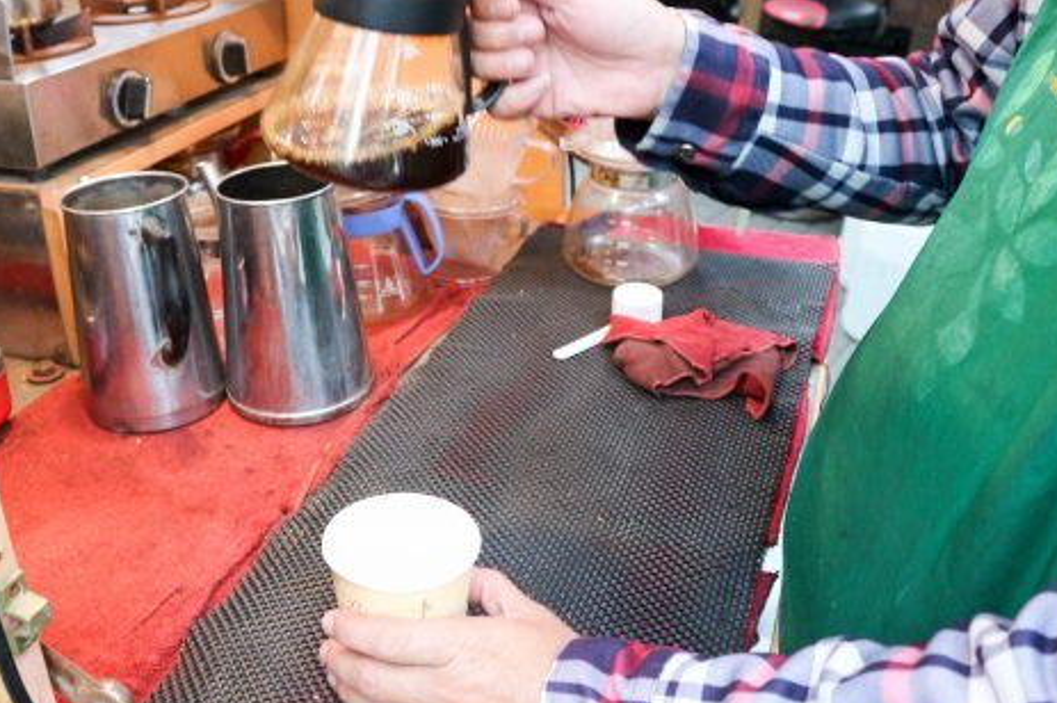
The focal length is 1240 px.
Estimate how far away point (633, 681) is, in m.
0.533
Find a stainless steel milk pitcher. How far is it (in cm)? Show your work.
Pixel: (288, 300)
Edge pixels: (268, 165), (307, 421)
Apparent span = sqrt((307 - 268)**2 + (421 - 165)**2) = 259 px
Real span ~ 16.6 cm
Depth = focal length * real span / apparent span = 1240 * 16.6 / 259 = 79.5 cm
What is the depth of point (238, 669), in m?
0.628
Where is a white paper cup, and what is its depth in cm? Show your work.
Pixel: (402, 555)
Edge pixels: (320, 548), (478, 558)
Apparent span = sqrt((478 - 320)**2 + (558 - 548)**2) = 158 px
Real span ~ 7.9 cm
Depth = focal length * real span / apparent span = 1240 * 7.9 / 158 = 62.0 cm
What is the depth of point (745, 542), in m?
0.692
